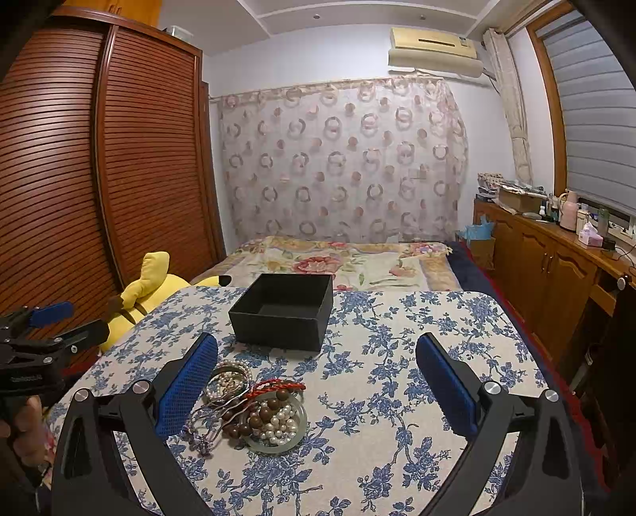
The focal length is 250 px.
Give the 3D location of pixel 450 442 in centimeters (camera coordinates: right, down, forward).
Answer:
(13.0, 17.0, 16.5)

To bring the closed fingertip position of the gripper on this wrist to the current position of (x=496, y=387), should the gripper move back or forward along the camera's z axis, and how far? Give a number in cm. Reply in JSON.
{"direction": "back", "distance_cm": 7.2}

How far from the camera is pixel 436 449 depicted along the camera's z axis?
163mm

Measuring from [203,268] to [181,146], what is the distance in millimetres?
720

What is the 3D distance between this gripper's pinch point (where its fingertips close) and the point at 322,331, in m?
0.203

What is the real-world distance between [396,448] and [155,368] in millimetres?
337

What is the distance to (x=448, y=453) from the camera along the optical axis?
15.5 centimetres

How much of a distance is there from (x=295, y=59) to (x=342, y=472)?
262.2 cm

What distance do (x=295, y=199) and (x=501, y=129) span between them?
84.89 inches

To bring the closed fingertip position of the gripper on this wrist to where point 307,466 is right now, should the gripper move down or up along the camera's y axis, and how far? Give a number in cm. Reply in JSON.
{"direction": "down", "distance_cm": 14.5}

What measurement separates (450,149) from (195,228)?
2094mm

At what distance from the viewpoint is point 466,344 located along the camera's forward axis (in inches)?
11.30

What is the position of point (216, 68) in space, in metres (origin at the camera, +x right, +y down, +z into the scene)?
(-1.048, -2.079, 1.760)

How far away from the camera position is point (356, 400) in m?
0.238

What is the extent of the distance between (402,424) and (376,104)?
7.371 ft

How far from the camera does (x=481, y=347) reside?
0.275m

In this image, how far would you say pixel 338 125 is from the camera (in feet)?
6.170

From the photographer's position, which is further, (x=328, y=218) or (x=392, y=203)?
(x=328, y=218)

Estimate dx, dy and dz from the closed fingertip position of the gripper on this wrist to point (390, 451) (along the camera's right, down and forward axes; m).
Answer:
(0.068, 0.136, 0.044)

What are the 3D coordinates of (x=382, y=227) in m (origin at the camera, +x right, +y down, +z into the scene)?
(0.607, -0.366, 2.164)

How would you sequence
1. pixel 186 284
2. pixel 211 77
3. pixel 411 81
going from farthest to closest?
1. pixel 211 77
2. pixel 411 81
3. pixel 186 284

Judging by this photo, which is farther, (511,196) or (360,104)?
(360,104)

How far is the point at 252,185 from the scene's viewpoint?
86.90 inches

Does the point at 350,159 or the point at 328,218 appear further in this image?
the point at 328,218

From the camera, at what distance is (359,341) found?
330 mm

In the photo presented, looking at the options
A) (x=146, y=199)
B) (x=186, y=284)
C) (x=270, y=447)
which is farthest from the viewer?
(x=146, y=199)

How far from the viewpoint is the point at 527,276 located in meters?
1.116
